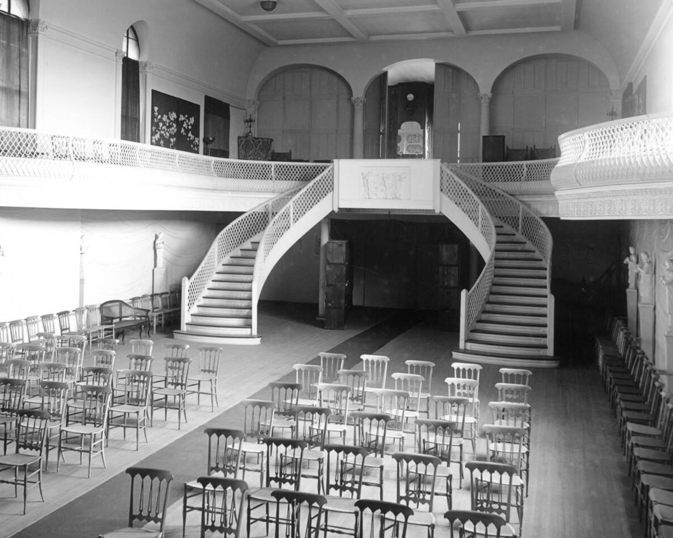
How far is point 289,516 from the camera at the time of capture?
24.7ft

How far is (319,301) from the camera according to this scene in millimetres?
25423

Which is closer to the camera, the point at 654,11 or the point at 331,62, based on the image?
the point at 654,11

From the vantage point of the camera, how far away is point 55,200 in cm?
1627

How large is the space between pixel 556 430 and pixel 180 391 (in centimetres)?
573

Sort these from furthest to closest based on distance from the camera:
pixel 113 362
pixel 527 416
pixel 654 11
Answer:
pixel 654 11 > pixel 113 362 > pixel 527 416

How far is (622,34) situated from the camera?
22.8 meters

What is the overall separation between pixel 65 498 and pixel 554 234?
67.8 ft

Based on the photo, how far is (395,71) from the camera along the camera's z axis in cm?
3048

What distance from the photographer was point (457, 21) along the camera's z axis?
26.4 metres

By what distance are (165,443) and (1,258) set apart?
7.95 meters

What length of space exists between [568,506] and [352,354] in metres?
10.1

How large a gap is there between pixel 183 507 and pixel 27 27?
45.4ft

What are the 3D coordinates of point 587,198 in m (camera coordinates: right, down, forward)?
(3.91, -1.11, 13.49)

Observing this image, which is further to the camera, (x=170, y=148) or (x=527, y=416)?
(x=170, y=148)

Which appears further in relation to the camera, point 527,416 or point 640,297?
point 640,297

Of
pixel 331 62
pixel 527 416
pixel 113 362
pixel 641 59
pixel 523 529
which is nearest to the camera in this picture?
pixel 523 529

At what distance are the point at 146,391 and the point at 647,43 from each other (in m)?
13.6

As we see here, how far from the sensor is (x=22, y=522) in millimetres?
8094

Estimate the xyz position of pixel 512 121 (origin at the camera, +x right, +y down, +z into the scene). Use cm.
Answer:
(592, -501, 2889)

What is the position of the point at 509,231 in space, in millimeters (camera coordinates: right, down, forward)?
(4500, -999, 22281)

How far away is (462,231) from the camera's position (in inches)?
853

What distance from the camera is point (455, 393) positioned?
12.5m
